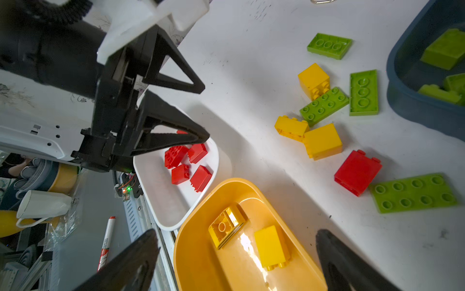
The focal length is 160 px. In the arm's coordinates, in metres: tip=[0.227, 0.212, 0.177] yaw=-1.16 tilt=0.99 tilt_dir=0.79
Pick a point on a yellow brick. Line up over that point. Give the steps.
Yellow brick: pixel (322, 141)
Going straight down, the gripper lands at: (281, 230)
Error right in the picture ≈ 0.058 m
Error up in the picture ≈ 0.100 m
Picture right, in the arm's axes = (cos(yaw), sin(yaw)) = (cos(-1.16), sin(-1.16)) = (0.399, -0.917)
Picture up, in the arm's axes = (-sin(yaw), cos(yaw)) = (0.917, 0.399)
Move = error right × picture right + error up × picture up = 0.058 × (0.399, -0.917) + 0.100 × (0.917, 0.399) = (0.115, -0.013) m
Target = tip + move = (0.227, 0.212) + (0.115, -0.013) = (0.342, 0.199) m
Distance to move = √(0.115² + (-0.013)²) = 0.116 m
Lined up before the move (within 0.02 m)? 0.116 ≥ 0.02, so no
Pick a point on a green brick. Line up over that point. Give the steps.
Green brick: pixel (422, 192)
Going straight down, the gripper lands at: (281, 230)
Error right in the picture ≈ 0.139 m
Error up in the picture ≈ 0.033 m
Picture right, in the arm's axes = (cos(yaw), sin(yaw)) = (cos(-1.16), sin(-1.16)) = (0.399, -0.917)
Picture up, in the arm's axes = (-sin(yaw), cos(yaw)) = (0.917, 0.399)
Move = error right × picture right + error up × picture up = 0.139 × (0.399, -0.917) + 0.033 × (0.917, 0.399) = (0.086, -0.114) m
Target = tip + move = (0.227, 0.212) + (0.086, -0.114) = (0.313, 0.098) m
Distance to move = √(0.086² + (-0.114)²) = 0.143 m
Lined up before the move (within 0.02 m)? 0.143 ≥ 0.02, so no
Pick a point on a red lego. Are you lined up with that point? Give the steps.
Red lego: pixel (356, 174)
Going straight down, the gripper lands at: (281, 230)
Error right in the picture ≈ 0.084 m
Error up in the picture ≈ 0.054 m
Picture right, in the arm's axes = (cos(yaw), sin(yaw)) = (cos(-1.16), sin(-1.16)) = (0.399, -0.917)
Picture up, in the arm's axes = (-sin(yaw), cos(yaw)) = (0.917, 0.399)
Move = error right × picture right + error up × picture up = 0.084 × (0.399, -0.917) + 0.054 × (0.917, 0.399) = (0.083, -0.055) m
Target = tip + move = (0.227, 0.212) + (0.083, -0.055) = (0.310, 0.157) m
Distance to move = √(0.083² + (-0.055)²) = 0.100 m
Lined up (within 0.02 m)? 0.100 ≥ 0.02, so no
